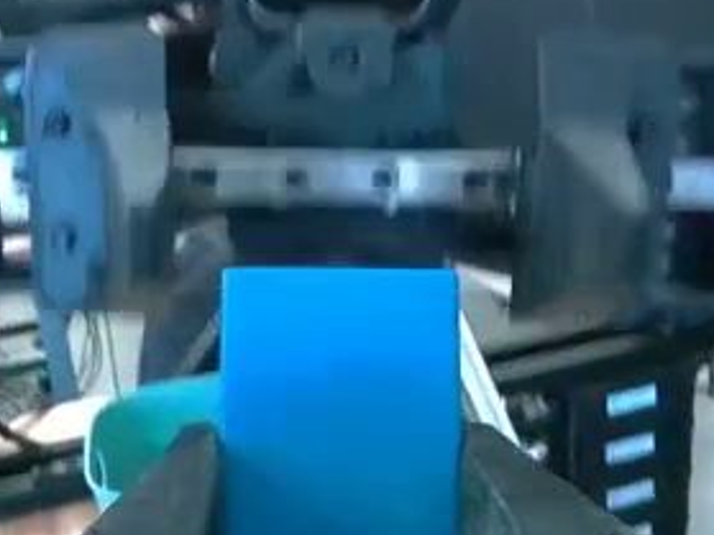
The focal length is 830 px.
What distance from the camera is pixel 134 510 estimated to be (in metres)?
0.076

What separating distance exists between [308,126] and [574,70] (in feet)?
0.186

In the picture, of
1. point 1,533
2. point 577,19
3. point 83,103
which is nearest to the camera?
point 83,103

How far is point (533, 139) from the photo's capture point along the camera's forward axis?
0.180 metres

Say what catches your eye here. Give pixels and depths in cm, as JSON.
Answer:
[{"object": "smooth blue block", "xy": [339, 510], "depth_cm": 9.4}]

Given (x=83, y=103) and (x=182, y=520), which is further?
(x=83, y=103)

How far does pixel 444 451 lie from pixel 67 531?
0.484 metres

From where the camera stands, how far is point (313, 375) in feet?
0.316

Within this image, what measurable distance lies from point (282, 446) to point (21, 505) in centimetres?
50.8

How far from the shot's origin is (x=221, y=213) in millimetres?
189

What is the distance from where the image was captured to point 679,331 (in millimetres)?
713

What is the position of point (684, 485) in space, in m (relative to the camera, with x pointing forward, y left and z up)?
(0.727, -0.274, -0.185)

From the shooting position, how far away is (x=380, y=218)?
0.623 feet

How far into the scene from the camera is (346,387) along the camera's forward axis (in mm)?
96

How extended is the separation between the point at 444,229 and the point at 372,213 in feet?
0.054

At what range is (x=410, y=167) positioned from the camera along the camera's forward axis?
0.609 ft

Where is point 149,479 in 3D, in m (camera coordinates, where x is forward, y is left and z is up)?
(0.084, 0.022, -0.022)

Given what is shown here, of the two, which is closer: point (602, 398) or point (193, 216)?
point (193, 216)
